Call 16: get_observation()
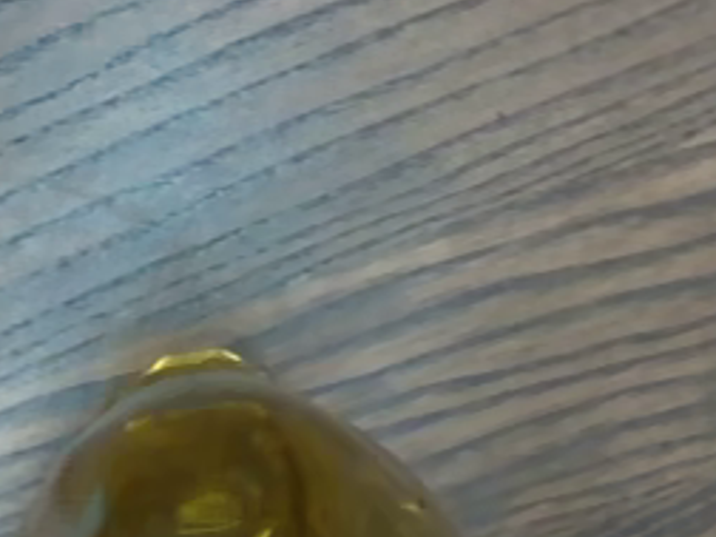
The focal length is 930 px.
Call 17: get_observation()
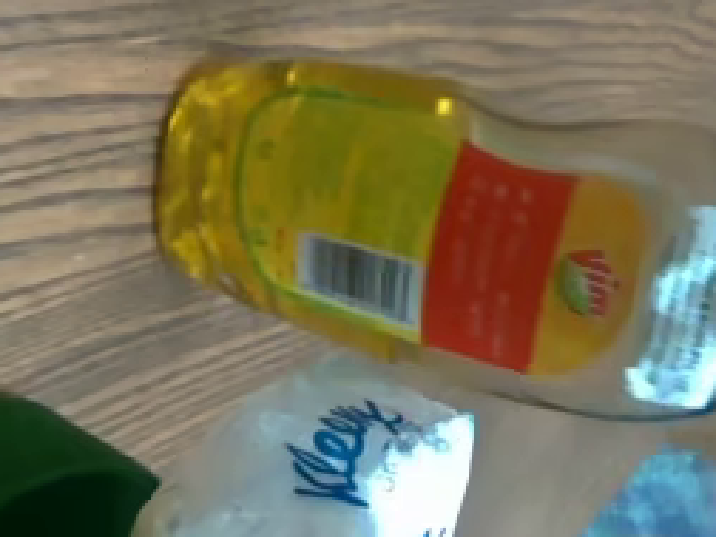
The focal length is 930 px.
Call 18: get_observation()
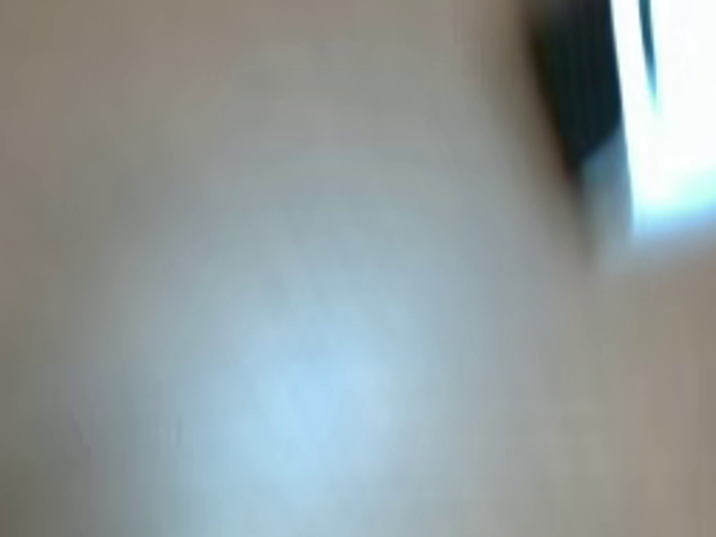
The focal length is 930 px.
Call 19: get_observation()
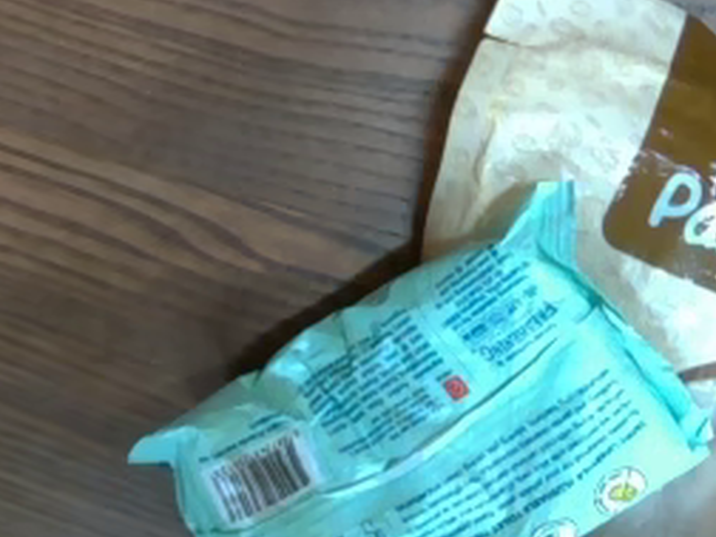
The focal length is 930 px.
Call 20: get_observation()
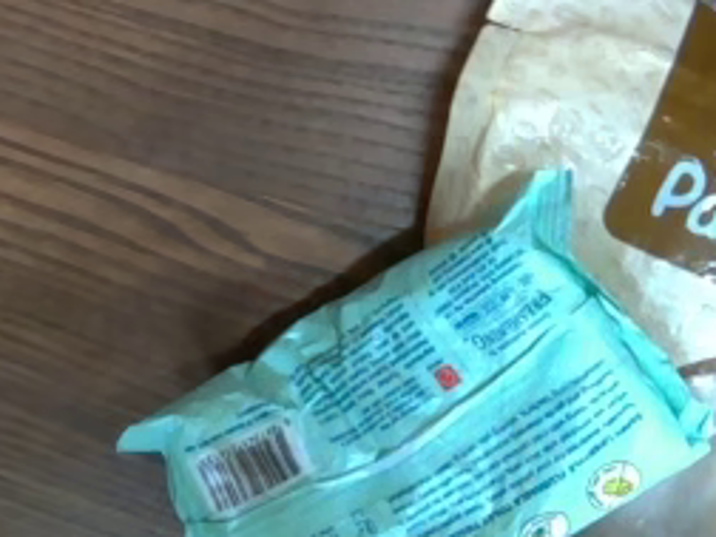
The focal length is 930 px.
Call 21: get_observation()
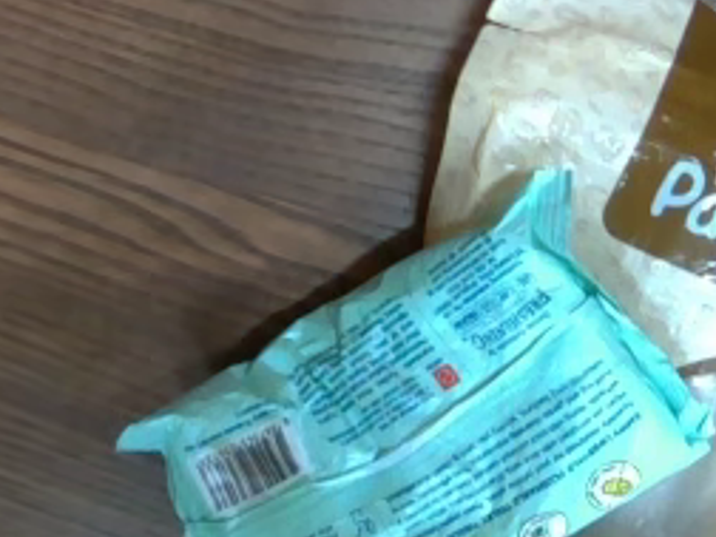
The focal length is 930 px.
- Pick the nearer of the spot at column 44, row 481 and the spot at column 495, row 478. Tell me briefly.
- Closer: the spot at column 495, row 478
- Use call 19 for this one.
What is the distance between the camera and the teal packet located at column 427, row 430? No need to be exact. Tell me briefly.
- About 0.22 m.
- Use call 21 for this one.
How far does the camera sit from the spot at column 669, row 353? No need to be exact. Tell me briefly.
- Around 0.23 m.
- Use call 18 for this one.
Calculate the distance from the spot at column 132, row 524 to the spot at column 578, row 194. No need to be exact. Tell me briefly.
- Roughly 0.23 m in a straight line.
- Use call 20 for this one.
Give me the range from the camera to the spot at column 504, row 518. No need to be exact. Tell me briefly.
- Around 0.21 m.
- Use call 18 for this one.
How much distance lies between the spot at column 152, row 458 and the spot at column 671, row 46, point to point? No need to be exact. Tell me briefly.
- Around 0.25 m.
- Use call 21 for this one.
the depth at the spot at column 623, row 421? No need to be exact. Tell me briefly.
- Roughly 0.21 m from the viewpoint.
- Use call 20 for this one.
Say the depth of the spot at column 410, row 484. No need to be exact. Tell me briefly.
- About 0.22 m.
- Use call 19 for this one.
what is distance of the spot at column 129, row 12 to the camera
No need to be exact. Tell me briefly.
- 0.26 m.
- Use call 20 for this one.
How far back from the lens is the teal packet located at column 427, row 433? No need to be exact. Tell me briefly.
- Somewhere near 0.22 m.
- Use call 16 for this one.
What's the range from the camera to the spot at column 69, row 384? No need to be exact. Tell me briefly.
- 0.19 m, roughly.
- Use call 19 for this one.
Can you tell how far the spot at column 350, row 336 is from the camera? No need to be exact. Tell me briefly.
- Estimated at 0.23 m.
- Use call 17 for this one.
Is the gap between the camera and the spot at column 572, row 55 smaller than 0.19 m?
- no
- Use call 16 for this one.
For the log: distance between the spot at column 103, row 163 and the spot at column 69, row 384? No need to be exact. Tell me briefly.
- About 0.05 m apart.
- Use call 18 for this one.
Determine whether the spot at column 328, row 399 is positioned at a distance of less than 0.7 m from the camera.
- yes
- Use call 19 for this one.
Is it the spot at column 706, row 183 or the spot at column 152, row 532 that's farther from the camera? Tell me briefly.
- I'd go with the spot at column 152, row 532.
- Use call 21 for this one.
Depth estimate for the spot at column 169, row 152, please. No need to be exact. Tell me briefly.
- 0.25 m from the camera.
